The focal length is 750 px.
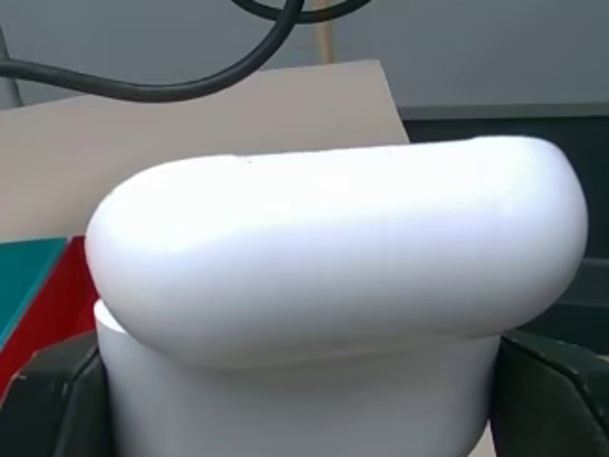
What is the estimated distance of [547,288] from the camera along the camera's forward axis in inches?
2.94

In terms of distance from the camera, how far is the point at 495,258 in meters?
0.072

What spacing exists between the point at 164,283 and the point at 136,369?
0.060ft

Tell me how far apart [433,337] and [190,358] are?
0.025m

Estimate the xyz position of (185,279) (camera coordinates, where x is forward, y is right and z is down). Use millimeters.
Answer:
(67, -11, 5)

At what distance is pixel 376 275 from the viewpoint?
71 millimetres

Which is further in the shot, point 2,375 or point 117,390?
point 2,375

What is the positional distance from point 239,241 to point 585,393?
1.54 inches

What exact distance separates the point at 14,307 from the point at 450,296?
0.322 m

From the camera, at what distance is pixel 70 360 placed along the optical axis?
0.084 metres

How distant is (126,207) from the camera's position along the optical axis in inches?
2.71

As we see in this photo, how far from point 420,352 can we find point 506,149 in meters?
0.024

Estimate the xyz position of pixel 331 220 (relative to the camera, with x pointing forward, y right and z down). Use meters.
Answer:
(0.070, 0.002, -0.001)

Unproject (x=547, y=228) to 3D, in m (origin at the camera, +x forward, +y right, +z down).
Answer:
(0.073, 0.023, 0.000)

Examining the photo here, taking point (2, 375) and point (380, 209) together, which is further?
point (2, 375)

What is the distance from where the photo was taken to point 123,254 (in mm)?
67

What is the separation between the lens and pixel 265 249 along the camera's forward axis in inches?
2.67

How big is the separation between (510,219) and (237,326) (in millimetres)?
28

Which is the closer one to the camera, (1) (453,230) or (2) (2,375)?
(1) (453,230)

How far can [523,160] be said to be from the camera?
0.250 ft

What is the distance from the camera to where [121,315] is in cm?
6.9
